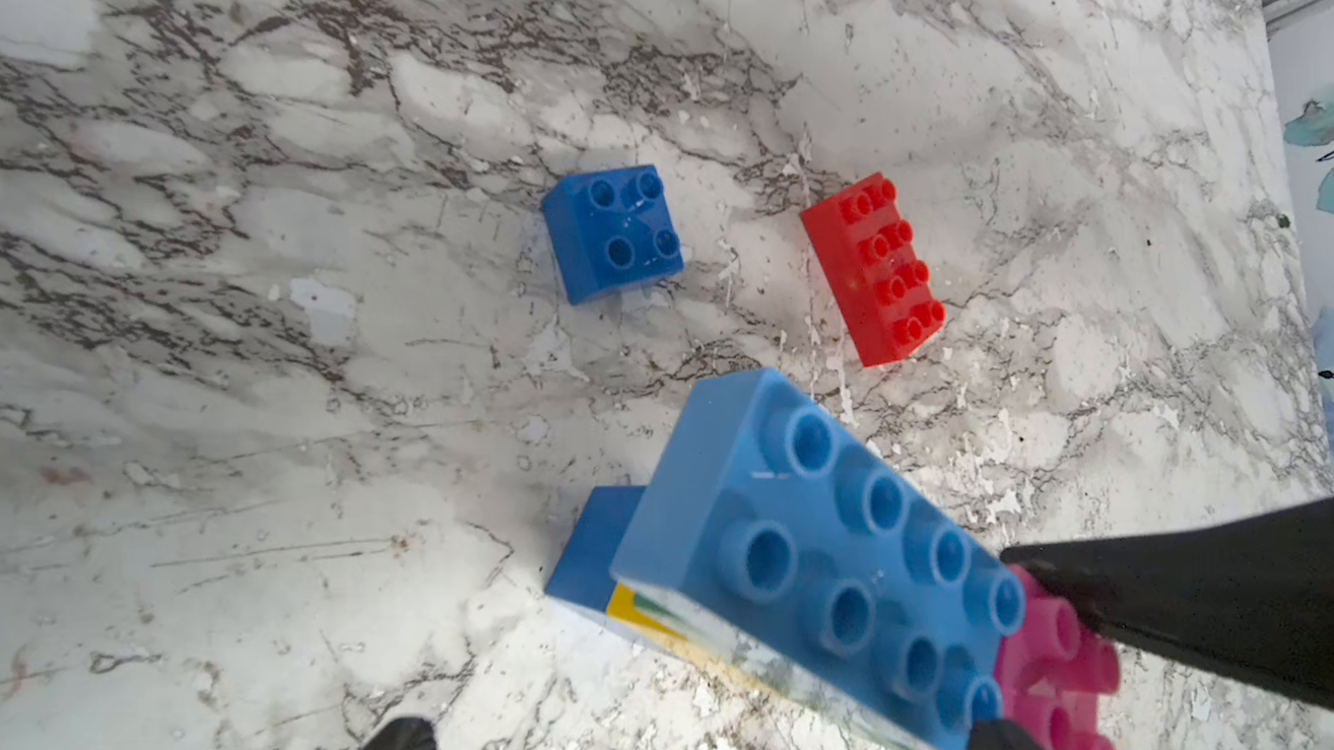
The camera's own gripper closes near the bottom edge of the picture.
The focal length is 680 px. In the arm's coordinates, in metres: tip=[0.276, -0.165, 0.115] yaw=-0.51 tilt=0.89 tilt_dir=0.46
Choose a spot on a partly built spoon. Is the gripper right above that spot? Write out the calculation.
Partly built spoon: pixel (819, 552)
Spot straight below the gripper: (469, 645)
Gap right in the picture ≈ 0.008 m
Gap up in the picture ≈ 0.025 m
Picture right, in the arm's axes = (cos(yaw), sin(yaw)) = (cos(-0.51), sin(-0.51)) = (0.873, -0.488)
Picture up, in the arm's axes = (-sin(yaw), cos(yaw)) = (0.488, 0.873)
Move = gap right * picture right + gap up * picture up = 0.008 * (0.873, -0.488) + 0.025 * (0.488, 0.873) = (0.019, 0.018) m
Target = tip + move = (0.276, -0.165) + (0.019, 0.018) = (0.295, -0.147) m
Length of the move = sqrt(0.019^2 + 0.018^2) = 0.026 m
Lined up (within 0.02 m)? 0.026 >= 0.02, so no
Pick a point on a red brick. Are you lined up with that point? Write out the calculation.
Red brick: pixel (874, 269)
Spot straight below the gripper: (469, 645)
Gap right in the picture ≈ 0.137 m
Gap up in the picture ≈ 0.118 m
Picture right, in the arm's axes = (cos(yaw), sin(yaw)) = (cos(-0.51), sin(-0.51)) = (0.873, -0.488)
Picture up, in the arm's axes = (-sin(yaw), cos(yaw)) = (0.488, 0.873)
Move = gap right * picture right + gap up * picture up = 0.137 * (0.873, -0.488) + 0.118 * (0.488, 0.873) = (0.177, 0.036) m
Target = tip + move = (0.276, -0.165) + (0.177, 0.036) = (0.453, -0.129) m
Length of the move = sqrt(0.177^2 + 0.036^2) = 0.181 m
Lined up (within 0.02 m)? 0.181 >= 0.02, so no
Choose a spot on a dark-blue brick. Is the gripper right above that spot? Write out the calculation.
Dark-blue brick: pixel (614, 232)
Spot straight below the gripper: (469, 645)
Gap right in the picture ≈ 0.027 m
Gap up in the picture ≈ 0.107 m
Picture right, in the arm's axes = (cos(yaw), sin(yaw)) = (cos(-0.51), sin(-0.51)) = (0.873, -0.488)
Picture up, in the arm's axes = (-sin(yaw), cos(yaw)) = (0.488, 0.873)
Move = gap right * picture right + gap up * picture up = 0.027 * (0.873, -0.488) + 0.107 * (0.488, 0.873) = (0.076, 0.080) m
Target = tip + move = (0.276, -0.165) + (0.076, 0.080) = (0.352, -0.085) m
Length of the move = sqrt(0.076^2 + 0.080^2) = 0.110 m
Lined up (within 0.02 m)? 0.110 >= 0.02, so no
